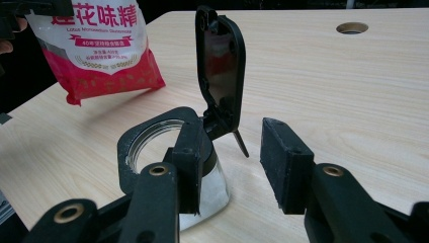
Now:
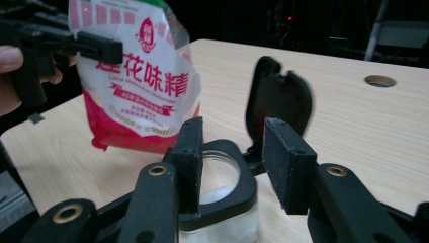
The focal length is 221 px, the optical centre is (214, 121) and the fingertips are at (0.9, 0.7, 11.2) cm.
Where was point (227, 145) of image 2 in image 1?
[185, 112]
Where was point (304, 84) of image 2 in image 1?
[235, 27]
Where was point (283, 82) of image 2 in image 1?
[217, 30]
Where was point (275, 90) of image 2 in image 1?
[216, 42]
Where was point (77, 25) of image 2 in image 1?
out of view
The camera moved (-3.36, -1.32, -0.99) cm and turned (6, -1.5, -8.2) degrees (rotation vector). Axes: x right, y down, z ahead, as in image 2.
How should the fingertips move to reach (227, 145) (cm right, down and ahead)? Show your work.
Same point in image 1: (185, 112)
Lens distortion: small
Corrected for the turn = (185, 112) rotated by (-6, 1.5, 8.2) degrees = (191, 131)
Disparity in x = 191 - 227 = -36 px
Pixels from centre = 191 - 214 = -23 px
Depth = (focal length · move right - pixels from centre · move ahead) / disparity = (221 · (-3.36) - (-23) · (-0.99)) / (-36) = (-742.56 - 22.77) / (-36) = -765.33 / (-36) = 21.3 cm
Right of the camera = (x - centre x) · depth / focal length = (227 - 214) · 21.3 / 221 = 1.3 cm
Down from the camera = (y - centre y) · depth / focal length = (145 - 121) · 21.3 / 221 = 2.3 cm
From the fingertips = (right, down, depth) - fingertips = (1.3, 2.3, 21.3) - (0.9, 0.7, 11.2) = (0.4, 1.6, 10.1) cm
Is that point where the fingertips would close? no
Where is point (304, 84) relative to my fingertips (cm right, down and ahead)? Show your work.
Same point in image 1: (235, 27)
Lens distortion: small
Corrected for the turn = (235, 27) rotated by (-6, 1.5, 8.2) degrees = (251, 57)
Disparity in x = 251 - 304 = -53 px
Pixels from centre = 251 - 214 = 37 px
Depth = (focal length · move right - pixels from centre · move ahead) / disparity = (221 · (-3.36) - 37 · (-0.99)) / (-53) = (-742.56 - (-36.63)) / (-53) = -705.93 / (-53) = 13.3 cm
Right of the camera = (x - centre x) · depth / focal length = (304 - 214) · 13.3 / 221 = 5.4 cm
Down from the camera = (y - centre y) · depth / focal length = (84 - 121) · 13.3 / 221 = -2.2 cm
From the fingertips = (right, down, depth) - fingertips = (5.4, -2.2, 13.3) - (0.9, 0.7, 11.2) = (4.5, -2.9, 2.1) cm
Is that point where the fingertips would close? no
